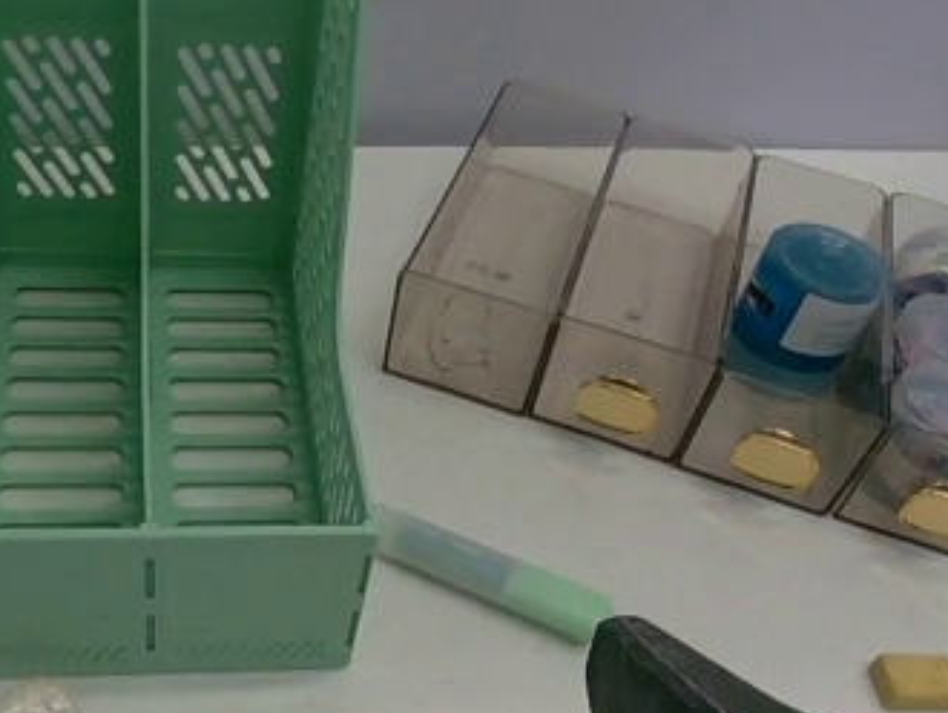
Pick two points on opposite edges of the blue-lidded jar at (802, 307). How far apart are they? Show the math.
Real size ~ 6.3 cm
Opposite edges: (748, 280), (858, 336)
Size in the image = sqrt((858 - 748)**2 + (336 - 280)**2) = 123 px
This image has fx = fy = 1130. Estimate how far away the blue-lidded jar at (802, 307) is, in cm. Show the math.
Depth = focal length * real size / size in the image = 1130 * 6.3 / 123 = 57.9 cm
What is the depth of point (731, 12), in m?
0.72
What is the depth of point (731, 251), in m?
0.69
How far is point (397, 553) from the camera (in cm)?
50.8
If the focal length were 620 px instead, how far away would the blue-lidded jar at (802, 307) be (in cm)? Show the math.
Depth = focal length * real size / size in the image = 620 * 6.3 / 123 = 31.8 cm
